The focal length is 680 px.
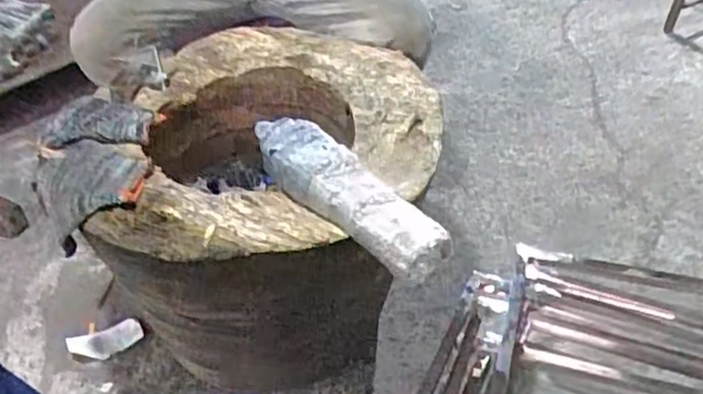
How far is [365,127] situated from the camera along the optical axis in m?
0.996

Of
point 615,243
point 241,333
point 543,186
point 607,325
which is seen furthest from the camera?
point 543,186

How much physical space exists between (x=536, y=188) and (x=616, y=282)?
25.94 inches

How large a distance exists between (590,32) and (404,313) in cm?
113.3

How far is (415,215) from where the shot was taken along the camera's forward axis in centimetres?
75.5

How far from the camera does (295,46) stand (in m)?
1.151

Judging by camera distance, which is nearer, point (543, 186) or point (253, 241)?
point (253, 241)

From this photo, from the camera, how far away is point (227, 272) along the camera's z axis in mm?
769

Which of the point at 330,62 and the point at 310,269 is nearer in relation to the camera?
the point at 310,269

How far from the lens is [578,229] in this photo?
1292mm

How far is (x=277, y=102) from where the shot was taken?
3.730ft

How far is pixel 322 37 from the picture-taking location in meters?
1.158

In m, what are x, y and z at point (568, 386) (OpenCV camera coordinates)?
(0.246, 0.215, 0.770)

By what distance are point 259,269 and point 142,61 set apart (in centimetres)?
52.5

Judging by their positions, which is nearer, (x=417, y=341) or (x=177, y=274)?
(x=177, y=274)

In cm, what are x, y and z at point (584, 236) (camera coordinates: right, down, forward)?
(43.9, 7.4, 127.8)

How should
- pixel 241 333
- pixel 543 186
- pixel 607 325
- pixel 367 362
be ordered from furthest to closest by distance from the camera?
1. pixel 543 186
2. pixel 367 362
3. pixel 241 333
4. pixel 607 325

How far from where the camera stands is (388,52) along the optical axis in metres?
1.083

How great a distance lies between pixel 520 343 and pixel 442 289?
0.424 m

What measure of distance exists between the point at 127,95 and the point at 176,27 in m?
0.159

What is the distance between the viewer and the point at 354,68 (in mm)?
1079

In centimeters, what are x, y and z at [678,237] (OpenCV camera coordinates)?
(61.4, 7.5, 127.4)

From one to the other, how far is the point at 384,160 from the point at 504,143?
0.678 metres
